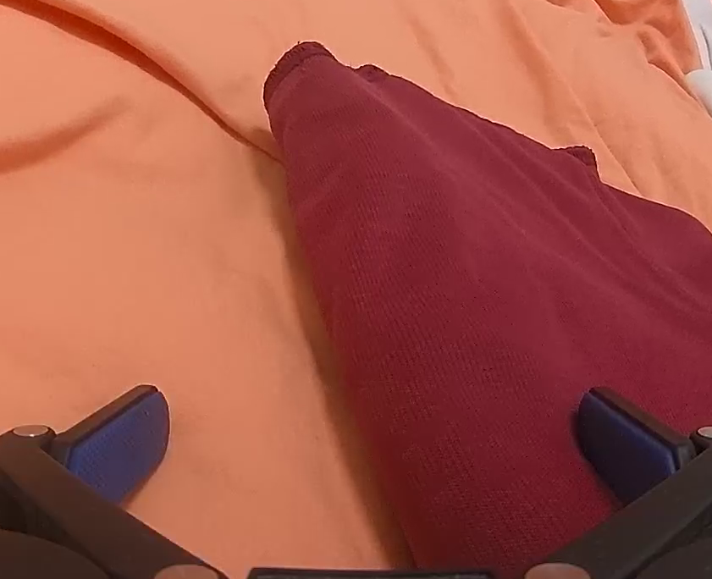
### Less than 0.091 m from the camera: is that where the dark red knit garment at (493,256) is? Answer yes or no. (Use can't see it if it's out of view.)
no

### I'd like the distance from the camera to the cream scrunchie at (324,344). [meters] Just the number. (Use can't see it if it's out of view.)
can't see it

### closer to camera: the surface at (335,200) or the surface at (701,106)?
surface at (335,200)

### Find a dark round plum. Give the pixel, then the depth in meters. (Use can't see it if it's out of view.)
can't see it

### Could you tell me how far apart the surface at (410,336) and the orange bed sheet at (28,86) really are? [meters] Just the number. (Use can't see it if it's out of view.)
0.174

